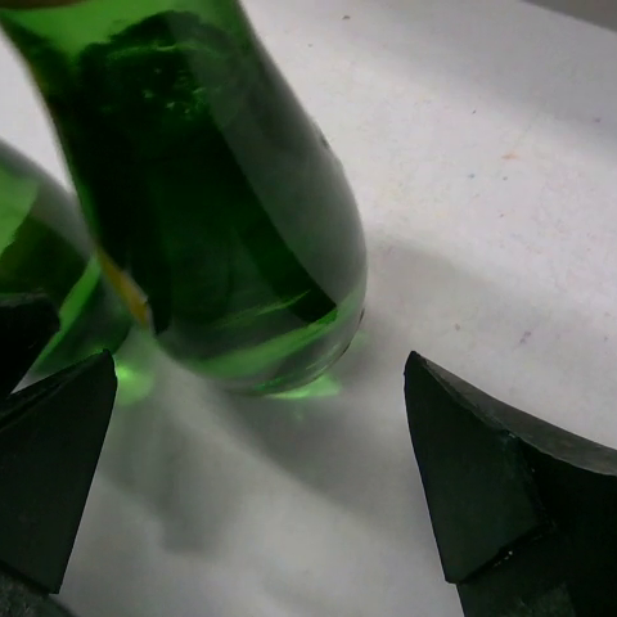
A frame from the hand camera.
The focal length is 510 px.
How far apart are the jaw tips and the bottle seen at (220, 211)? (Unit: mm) Looks like 80 millimetres.
